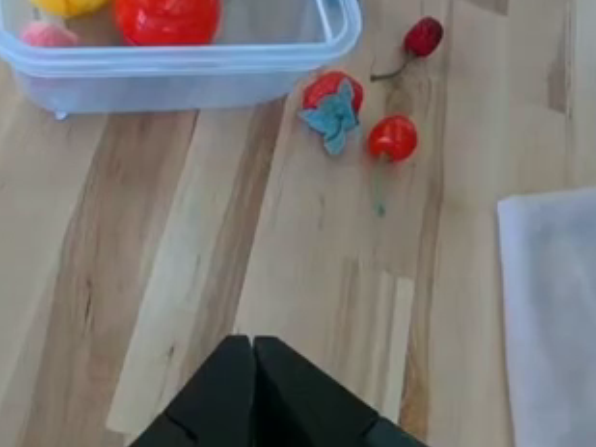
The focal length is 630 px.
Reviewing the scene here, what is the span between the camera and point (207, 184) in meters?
0.311

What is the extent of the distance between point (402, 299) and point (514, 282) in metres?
0.068

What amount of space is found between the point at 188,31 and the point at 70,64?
0.079 metres

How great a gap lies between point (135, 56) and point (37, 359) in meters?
0.133

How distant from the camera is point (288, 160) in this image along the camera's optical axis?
0.334 m

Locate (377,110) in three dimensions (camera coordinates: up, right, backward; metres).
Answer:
(0.064, 0.043, -0.370)

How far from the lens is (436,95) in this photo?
1.281 feet

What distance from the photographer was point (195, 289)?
0.941 feet

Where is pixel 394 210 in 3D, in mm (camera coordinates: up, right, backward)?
(6, 50, -345)

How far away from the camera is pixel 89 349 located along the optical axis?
258 mm

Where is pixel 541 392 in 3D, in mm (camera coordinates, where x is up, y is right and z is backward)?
(-85, 120, -328)

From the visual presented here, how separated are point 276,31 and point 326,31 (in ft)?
0.260

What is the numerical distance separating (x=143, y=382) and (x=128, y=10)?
0.588 ft

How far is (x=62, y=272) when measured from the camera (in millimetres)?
267

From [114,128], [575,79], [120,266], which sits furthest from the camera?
[575,79]

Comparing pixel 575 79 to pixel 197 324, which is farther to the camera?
pixel 575 79

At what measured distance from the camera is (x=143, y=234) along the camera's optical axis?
0.947ft

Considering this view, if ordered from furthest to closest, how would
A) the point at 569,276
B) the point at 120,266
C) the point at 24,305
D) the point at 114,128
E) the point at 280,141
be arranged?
the point at 569,276
the point at 280,141
the point at 114,128
the point at 120,266
the point at 24,305

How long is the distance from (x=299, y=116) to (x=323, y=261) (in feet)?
0.275

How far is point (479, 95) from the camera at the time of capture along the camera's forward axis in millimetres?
402

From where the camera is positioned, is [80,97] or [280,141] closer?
[80,97]

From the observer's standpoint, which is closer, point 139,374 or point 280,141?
point 139,374

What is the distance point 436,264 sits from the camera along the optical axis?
341 mm
